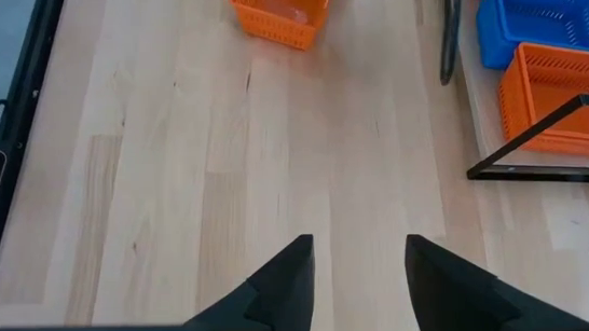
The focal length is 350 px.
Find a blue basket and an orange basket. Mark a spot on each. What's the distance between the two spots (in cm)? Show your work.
Blue basket: pixel (564, 23), depth ≈ 48.4 cm
Orange basket: pixel (284, 21), depth ≈ 42.9 cm
Offset across the image ≈ 38.6 cm
Depth offset = 48.4 - 42.9 = 5.5 cm
Distance = √(offset across the image² + depth offset²) = √(38.6² + 5.5²) = 39.0 cm
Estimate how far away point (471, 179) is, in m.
0.455
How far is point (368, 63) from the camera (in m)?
0.486
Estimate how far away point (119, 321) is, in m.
0.345
